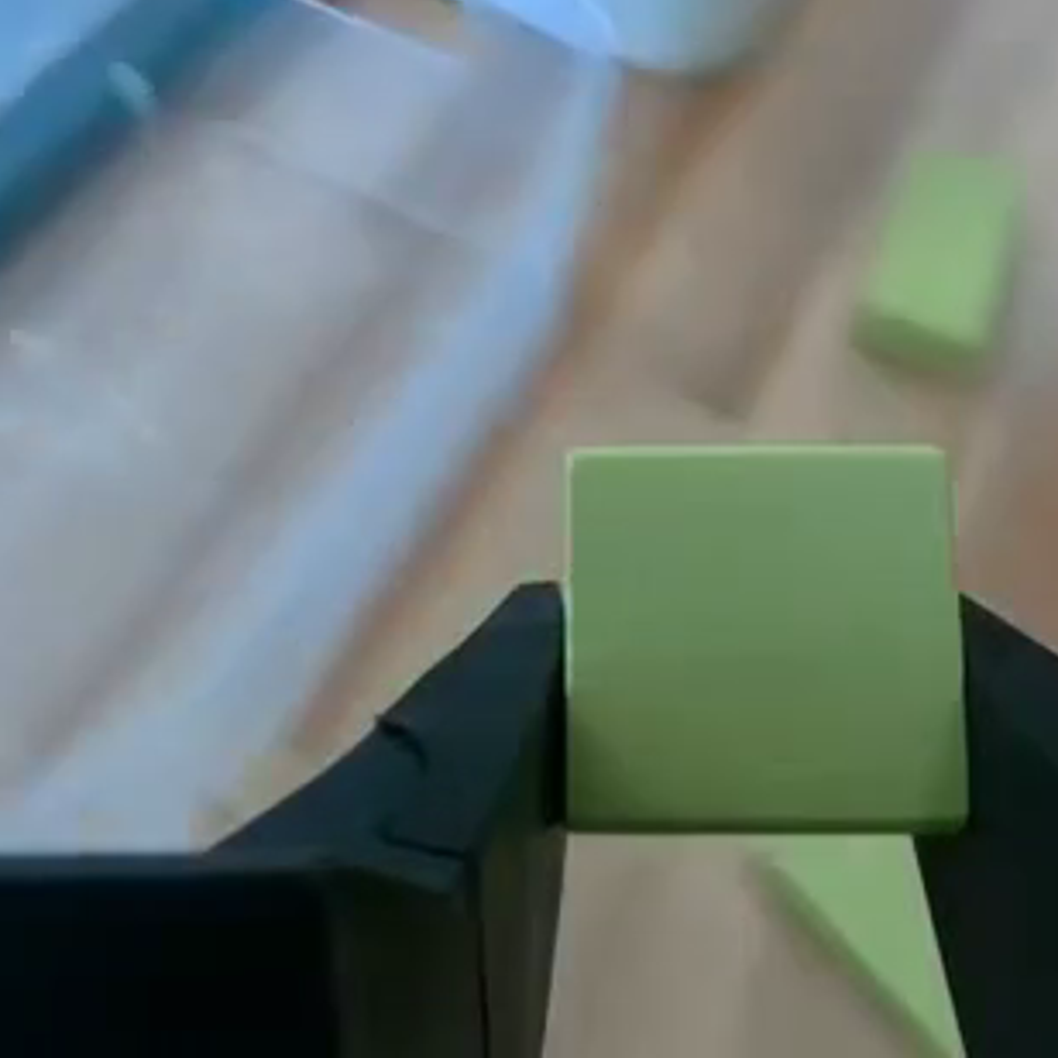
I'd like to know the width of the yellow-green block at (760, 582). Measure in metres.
The yellow-green block at (760, 582): about 0.030 m.

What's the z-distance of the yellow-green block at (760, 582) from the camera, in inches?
It's 3.3 in away.

